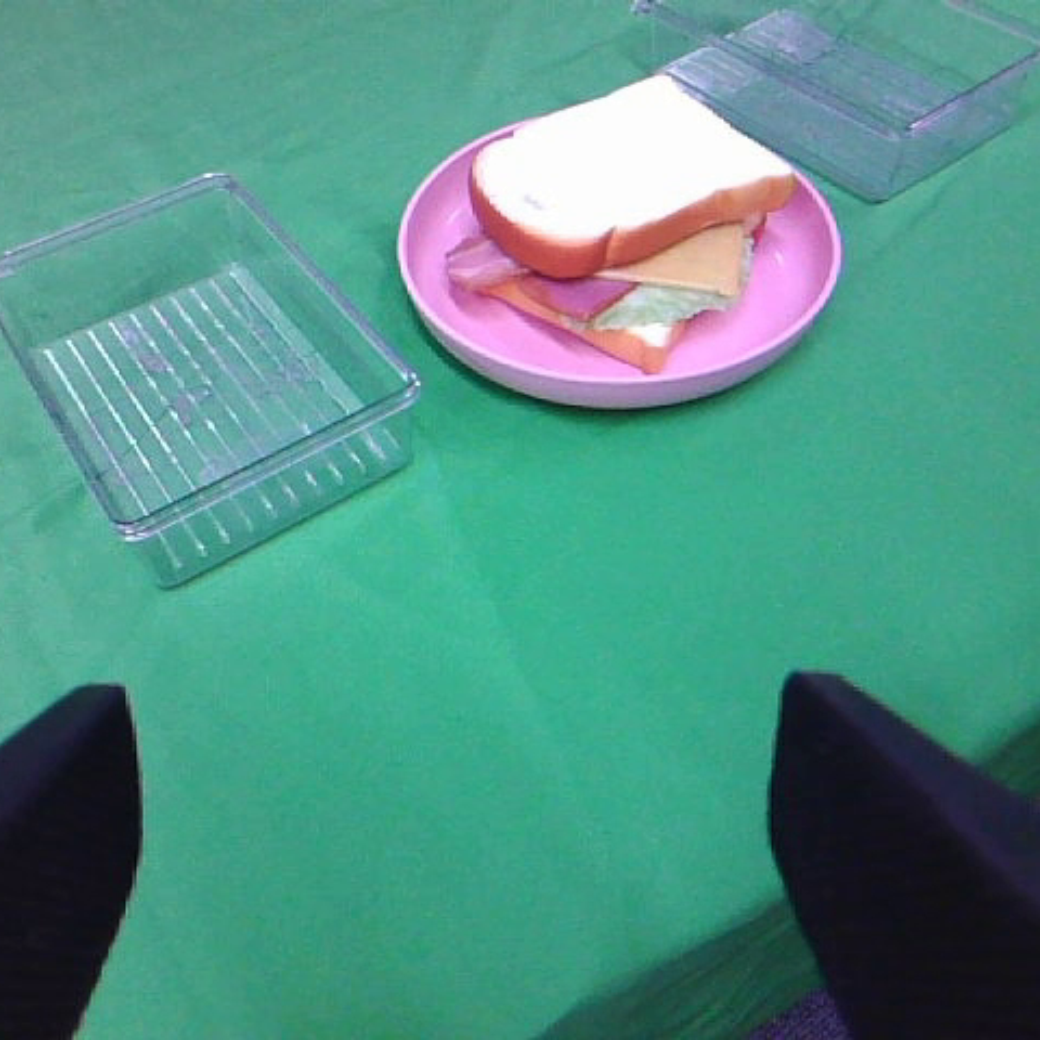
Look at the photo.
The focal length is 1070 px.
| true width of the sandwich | 14 cm |
